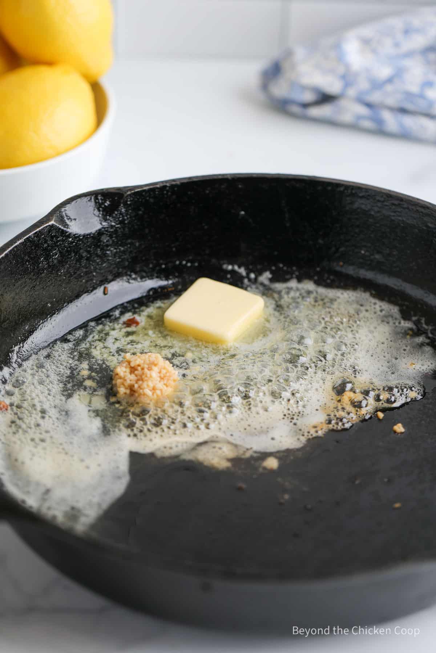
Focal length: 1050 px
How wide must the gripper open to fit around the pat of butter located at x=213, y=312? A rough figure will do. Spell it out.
Three centimetres
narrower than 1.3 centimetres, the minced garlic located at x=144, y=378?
No
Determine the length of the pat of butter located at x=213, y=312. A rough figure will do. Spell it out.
Four centimetres
